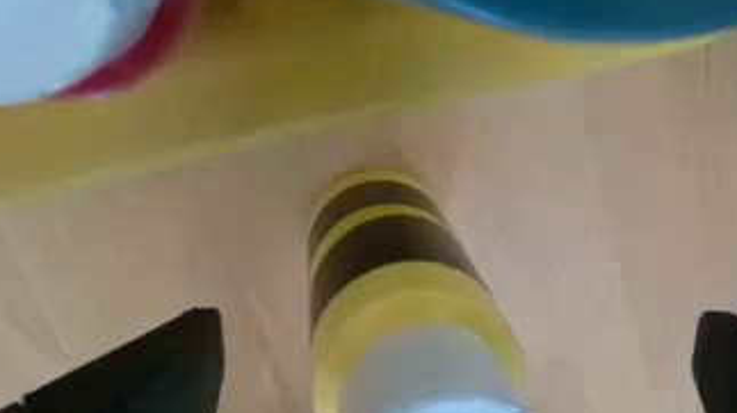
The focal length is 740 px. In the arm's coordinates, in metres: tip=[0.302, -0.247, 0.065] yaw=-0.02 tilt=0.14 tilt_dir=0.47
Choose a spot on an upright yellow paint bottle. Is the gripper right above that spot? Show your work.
Upright yellow paint bottle: pixel (414, 379)
Spot straight below the gripper: (470, 338)
Error right in the image: about -0.010 m
Error up in the image: about 0.002 m
Image right, in the arm's axes = (cos(yaw), sin(yaw)) = (cos(-0.02), sin(-0.02)) = (1.000, -0.020)
Image up, in the arm's axes = (-sin(yaw), cos(yaw)) = (0.020, 1.000)
Move = error right * image right + error up * image up = -0.010 * (1.000, -0.020) + 0.002 * (0.020, 1.000) = (-0.010, 0.002) m
Target = tip + move = (0.302, -0.247) + (-0.010, 0.002) = (0.292, -0.245) m
Length of the move = sqrt((-0.010)^2 + 0.002^2) = 0.010 m
Lined up (within 0.02 m)? 0.010 < 0.02, so yes
